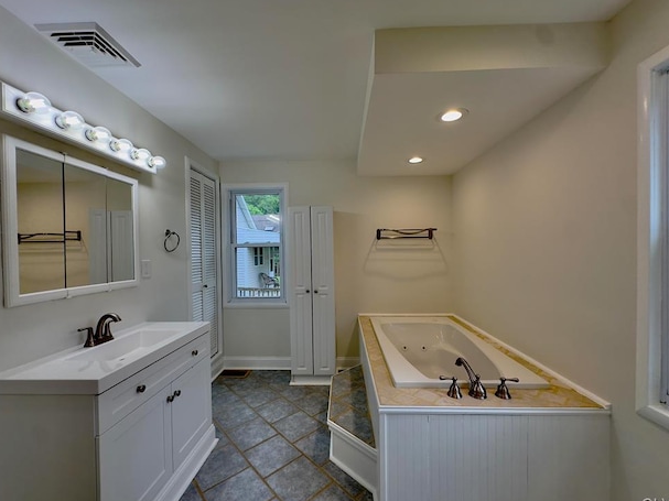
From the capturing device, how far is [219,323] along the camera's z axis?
312 cm

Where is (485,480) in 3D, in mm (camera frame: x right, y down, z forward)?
(705, 1076, 1263)

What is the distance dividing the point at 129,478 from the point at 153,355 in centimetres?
51

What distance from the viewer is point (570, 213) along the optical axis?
56.9 inches

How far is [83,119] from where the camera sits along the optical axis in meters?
1.46

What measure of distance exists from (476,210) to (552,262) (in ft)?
3.39

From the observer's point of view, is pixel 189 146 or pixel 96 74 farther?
pixel 189 146

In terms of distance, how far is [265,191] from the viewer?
3.28 metres

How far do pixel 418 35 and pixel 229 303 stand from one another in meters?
2.99

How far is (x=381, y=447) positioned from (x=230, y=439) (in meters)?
1.25

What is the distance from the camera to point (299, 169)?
317cm

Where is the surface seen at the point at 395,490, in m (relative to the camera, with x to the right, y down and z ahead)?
(0.29, 1.13, 1.27)

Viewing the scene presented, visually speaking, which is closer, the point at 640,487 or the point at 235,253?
the point at 640,487

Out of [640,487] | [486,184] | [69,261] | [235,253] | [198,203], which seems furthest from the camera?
[235,253]

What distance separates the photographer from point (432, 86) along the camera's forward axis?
1373 mm

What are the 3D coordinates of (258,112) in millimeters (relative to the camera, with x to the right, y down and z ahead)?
(-580, -1048, 2107)

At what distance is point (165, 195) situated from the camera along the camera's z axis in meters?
2.21

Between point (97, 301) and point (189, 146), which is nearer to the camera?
point (97, 301)

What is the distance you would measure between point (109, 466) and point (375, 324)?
216 centimetres

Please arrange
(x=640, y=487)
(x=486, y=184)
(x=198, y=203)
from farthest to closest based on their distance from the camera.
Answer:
1. (x=198, y=203)
2. (x=486, y=184)
3. (x=640, y=487)

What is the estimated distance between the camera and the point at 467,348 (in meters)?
2.27

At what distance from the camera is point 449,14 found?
48.1 inches

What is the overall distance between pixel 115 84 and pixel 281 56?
108 cm
